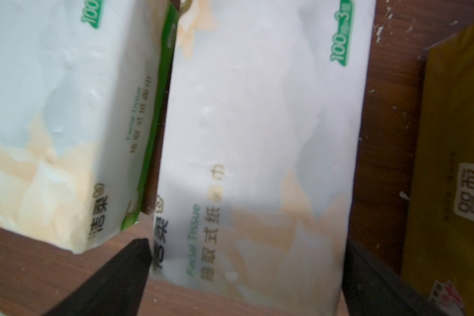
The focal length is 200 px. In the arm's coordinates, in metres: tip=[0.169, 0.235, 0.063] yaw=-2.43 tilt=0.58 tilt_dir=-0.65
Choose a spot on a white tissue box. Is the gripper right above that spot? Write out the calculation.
White tissue box: pixel (57, 108)
Going straight down, the gripper lands at: (245, 253)
Offset right in the image ≈ -0.086 m
Offset up in the image ≈ 0.062 m
Image right, in the arm's axes = (cos(yaw), sin(yaw)) = (cos(-2.43), sin(-2.43)) = (-0.757, -0.653)
Image up, in the arm's axes = (-sin(yaw), cos(yaw)) = (0.653, -0.757)
Move = offset right × image right + offset up × image up = -0.086 × (-0.757, -0.653) + 0.062 × (0.653, -0.757) = (0.106, 0.009) m
New position = tip + move = (0.169, 0.235) + (0.106, 0.009) = (0.275, 0.244) m
Distance to move = √(0.106² + 0.009²) = 0.106 m
Lined up (within 0.02 m)? 0.106 ≥ 0.02, so no
